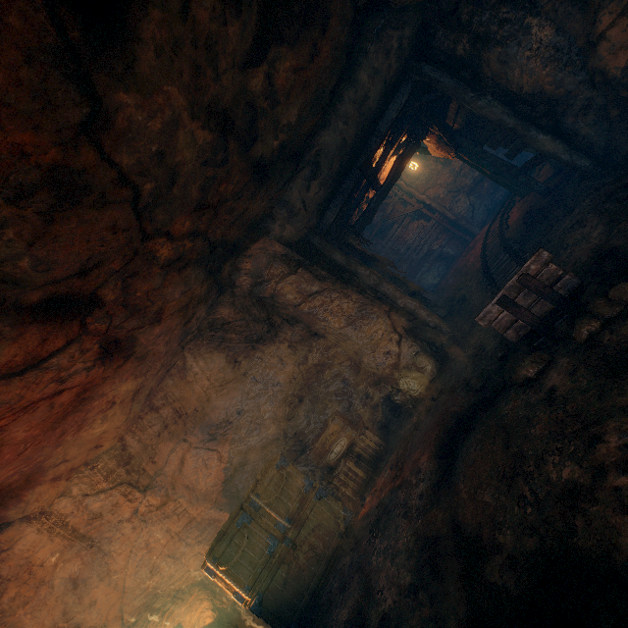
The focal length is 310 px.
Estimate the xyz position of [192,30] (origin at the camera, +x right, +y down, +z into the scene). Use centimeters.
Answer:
(-114, -266, 295)

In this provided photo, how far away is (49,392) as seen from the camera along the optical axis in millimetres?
4168

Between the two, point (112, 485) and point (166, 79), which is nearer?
point (166, 79)

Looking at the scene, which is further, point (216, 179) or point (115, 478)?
point (115, 478)

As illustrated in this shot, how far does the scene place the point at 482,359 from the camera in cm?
531

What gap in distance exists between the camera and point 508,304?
4137mm

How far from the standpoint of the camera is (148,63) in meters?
2.74

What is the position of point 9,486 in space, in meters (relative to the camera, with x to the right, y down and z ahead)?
(-5.12, 2.89, 5.28)

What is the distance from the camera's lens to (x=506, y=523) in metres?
2.74

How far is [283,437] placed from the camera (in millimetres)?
8383

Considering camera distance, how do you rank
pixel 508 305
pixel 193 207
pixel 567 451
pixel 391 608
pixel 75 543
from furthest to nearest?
pixel 75 543
pixel 193 207
pixel 508 305
pixel 391 608
pixel 567 451

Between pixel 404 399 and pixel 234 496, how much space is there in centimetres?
563

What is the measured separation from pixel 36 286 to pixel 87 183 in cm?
124

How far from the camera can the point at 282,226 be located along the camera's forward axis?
7.32 m

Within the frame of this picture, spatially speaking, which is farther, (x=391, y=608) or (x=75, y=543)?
(x=75, y=543)

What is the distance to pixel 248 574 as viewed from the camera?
5.11m

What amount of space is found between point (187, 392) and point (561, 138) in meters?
9.95

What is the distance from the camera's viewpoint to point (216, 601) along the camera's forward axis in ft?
21.7

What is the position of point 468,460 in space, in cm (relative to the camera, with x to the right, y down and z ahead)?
(183, 174, 372)

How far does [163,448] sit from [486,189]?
53.6 feet

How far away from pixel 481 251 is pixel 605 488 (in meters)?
9.41

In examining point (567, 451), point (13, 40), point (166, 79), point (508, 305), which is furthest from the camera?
point (508, 305)

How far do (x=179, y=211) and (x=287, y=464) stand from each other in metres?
4.79
